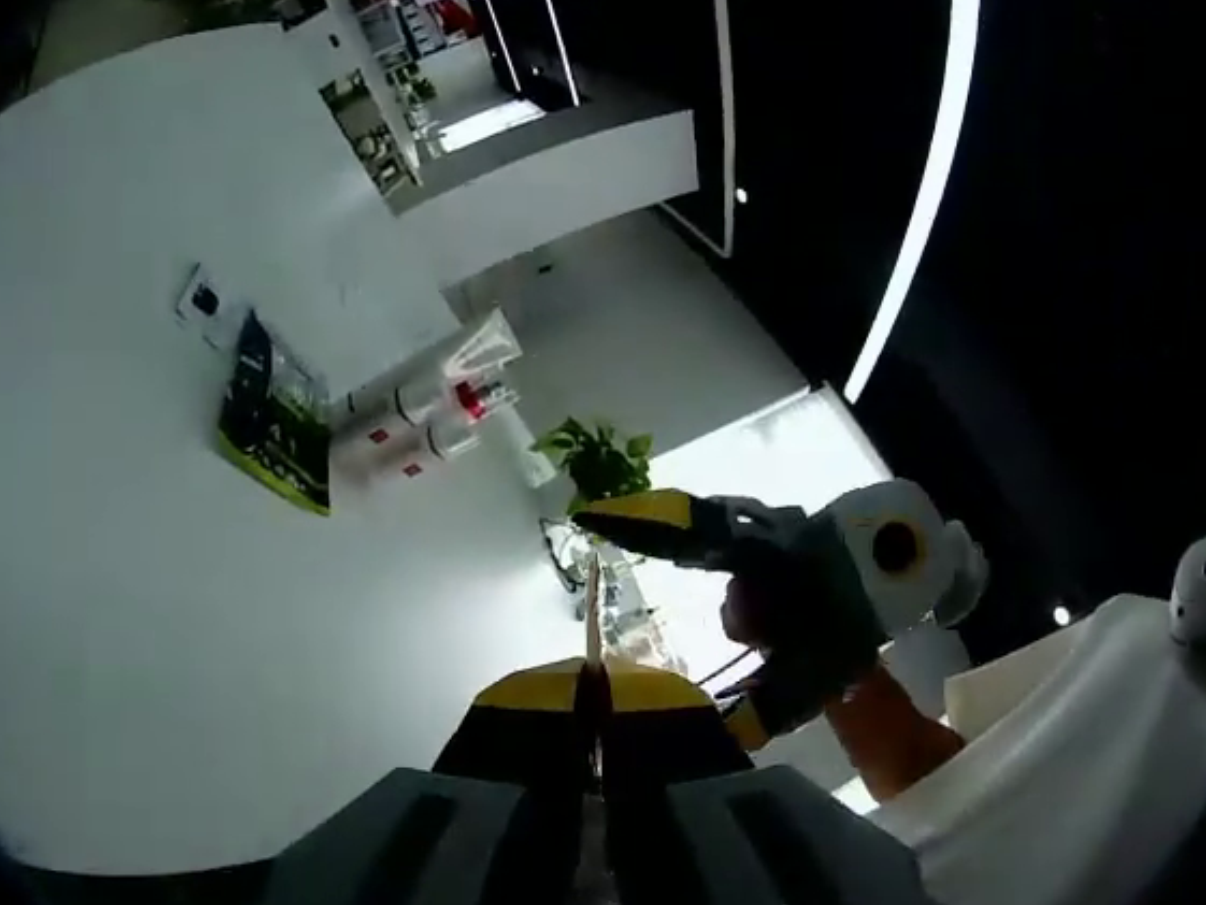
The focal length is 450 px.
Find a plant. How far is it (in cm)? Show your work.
Pixel: (600, 463)
Opposite edges: (556, 470), (652, 441)
Apparent span = √((652 - 556)² + (470 - 441)²) = 100 px
Real span ≈ 31.3 cm
Depth = focal length × real span / apparent span = 450 × 31.3 / 100 = 140.8 cm
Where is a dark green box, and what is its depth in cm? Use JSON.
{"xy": [274, 418], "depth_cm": 27.6}
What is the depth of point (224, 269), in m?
0.26
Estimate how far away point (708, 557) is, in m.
0.18
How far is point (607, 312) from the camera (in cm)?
342.5
